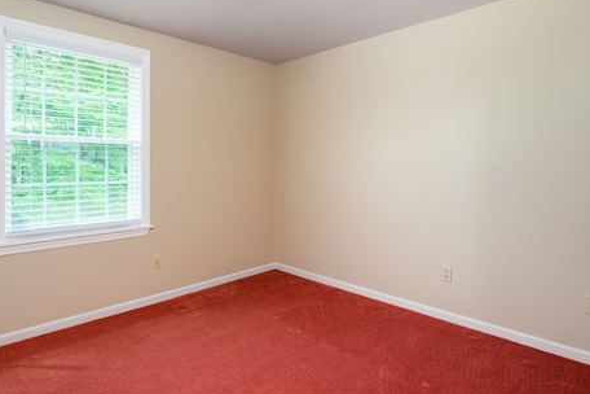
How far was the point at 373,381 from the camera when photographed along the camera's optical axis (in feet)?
7.68

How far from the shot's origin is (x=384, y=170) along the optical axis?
3.59 m

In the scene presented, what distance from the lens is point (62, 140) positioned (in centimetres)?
276

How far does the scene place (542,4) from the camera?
2.66 m

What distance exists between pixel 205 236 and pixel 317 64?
2143 mm

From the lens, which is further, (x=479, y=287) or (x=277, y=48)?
(x=277, y=48)

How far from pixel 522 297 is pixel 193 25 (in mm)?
3268

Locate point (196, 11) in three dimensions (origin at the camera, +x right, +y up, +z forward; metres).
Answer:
(-0.76, 1.42, 2.83)

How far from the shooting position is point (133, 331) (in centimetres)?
288

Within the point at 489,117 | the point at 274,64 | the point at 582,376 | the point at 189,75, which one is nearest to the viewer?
the point at 582,376

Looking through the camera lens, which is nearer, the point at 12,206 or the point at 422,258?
the point at 12,206

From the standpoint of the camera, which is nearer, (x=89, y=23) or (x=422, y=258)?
(x=89, y=23)

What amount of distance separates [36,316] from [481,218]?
3400mm

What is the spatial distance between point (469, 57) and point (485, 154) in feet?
2.48

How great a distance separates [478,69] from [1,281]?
12.4 feet

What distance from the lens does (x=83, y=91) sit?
2862mm

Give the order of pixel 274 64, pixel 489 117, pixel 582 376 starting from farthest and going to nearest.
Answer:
1. pixel 274 64
2. pixel 489 117
3. pixel 582 376

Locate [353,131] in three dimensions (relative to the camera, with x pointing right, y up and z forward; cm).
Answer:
(57, 65, 380)

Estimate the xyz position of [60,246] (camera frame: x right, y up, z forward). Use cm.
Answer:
(-179, -38, 281)

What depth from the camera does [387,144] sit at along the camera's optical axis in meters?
3.55

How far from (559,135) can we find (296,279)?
2691 millimetres

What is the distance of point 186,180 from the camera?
364 cm

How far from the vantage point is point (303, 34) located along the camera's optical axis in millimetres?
3399
